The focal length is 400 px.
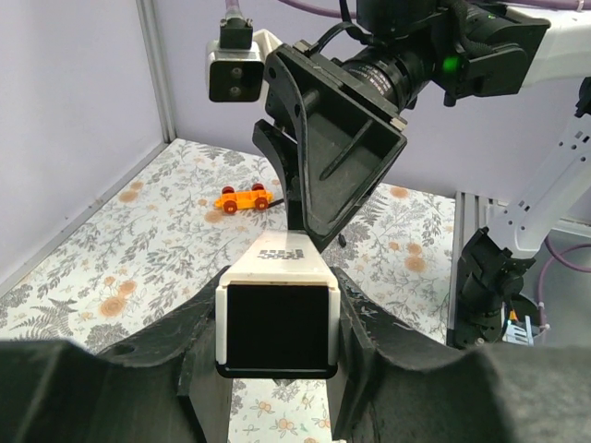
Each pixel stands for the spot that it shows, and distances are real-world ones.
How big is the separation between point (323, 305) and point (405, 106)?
0.840 feet

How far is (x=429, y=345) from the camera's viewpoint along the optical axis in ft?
0.252

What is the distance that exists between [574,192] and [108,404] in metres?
0.575

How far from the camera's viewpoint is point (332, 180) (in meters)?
0.226

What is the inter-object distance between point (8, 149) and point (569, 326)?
3.146ft

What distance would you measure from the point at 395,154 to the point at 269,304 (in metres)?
0.163

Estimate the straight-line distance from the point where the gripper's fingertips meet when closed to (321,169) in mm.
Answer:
96

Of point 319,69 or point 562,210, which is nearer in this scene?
point 319,69

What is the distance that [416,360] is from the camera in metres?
0.064

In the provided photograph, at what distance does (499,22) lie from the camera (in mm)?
296

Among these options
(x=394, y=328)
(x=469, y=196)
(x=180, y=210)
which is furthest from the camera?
(x=469, y=196)

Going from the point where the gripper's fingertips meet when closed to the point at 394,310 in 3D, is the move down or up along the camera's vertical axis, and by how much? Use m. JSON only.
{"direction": "down", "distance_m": 0.127}

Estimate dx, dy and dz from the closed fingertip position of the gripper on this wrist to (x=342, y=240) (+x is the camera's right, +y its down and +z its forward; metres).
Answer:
(0.092, 0.016, 0.610)

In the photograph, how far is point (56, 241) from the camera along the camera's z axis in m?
0.746

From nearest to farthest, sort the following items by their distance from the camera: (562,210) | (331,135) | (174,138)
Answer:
(331,135), (562,210), (174,138)

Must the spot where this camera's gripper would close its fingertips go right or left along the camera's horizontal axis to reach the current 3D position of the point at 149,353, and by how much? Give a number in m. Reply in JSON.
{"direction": "left", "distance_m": 0.022}

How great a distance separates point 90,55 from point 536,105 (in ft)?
2.780

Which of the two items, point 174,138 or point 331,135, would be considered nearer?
point 331,135

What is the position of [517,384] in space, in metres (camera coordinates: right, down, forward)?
(0.019, 0.014, 0.033)

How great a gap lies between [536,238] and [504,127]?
34.3 cm

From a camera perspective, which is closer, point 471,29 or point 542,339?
point 471,29

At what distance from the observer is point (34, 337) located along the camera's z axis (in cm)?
59.3

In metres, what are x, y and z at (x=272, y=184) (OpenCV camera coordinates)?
(-0.052, -0.085, 0.907)

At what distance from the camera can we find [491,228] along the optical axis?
0.566 m

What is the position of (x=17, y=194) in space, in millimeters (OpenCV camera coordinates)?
(-475, -47, 667)

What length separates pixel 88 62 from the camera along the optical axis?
0.749 m

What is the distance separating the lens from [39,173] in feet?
2.299
